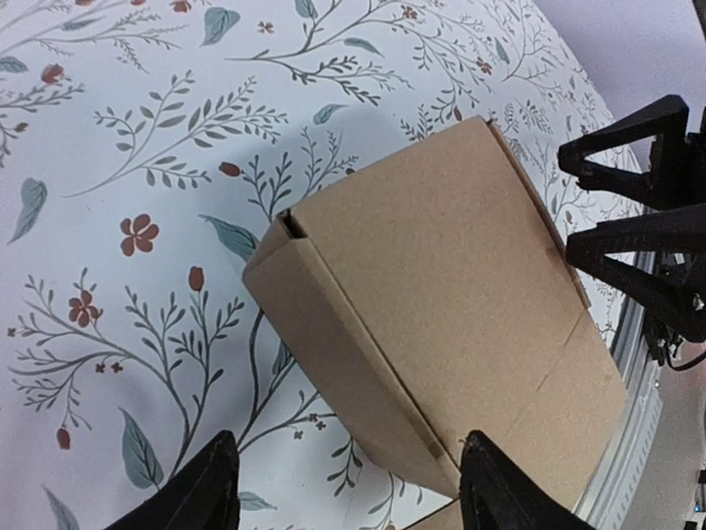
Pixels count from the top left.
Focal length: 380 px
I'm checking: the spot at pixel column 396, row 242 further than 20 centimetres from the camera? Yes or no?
no

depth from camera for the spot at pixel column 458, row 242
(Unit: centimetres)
12.1

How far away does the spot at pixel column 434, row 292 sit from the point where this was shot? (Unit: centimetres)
11.1

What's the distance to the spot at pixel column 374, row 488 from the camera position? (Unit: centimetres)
15.0

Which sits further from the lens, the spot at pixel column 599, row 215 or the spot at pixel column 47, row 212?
spot at pixel column 599, row 215

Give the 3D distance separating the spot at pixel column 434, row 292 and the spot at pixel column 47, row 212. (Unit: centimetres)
14.6

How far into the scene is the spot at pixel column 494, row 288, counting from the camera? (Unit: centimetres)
12.4

